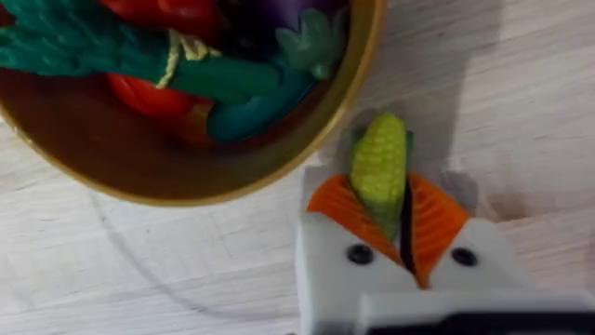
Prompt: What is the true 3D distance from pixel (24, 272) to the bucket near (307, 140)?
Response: 0.263 meters.

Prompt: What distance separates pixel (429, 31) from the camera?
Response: 0.185 meters.

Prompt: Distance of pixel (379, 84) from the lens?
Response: 0.195 meters.

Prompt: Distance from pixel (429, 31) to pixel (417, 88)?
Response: 0.031 meters.

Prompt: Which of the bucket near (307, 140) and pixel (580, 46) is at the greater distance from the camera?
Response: Pixel (580, 46).

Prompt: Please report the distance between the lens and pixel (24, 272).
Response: 0.254 meters.

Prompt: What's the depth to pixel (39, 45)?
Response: 0.102 meters.

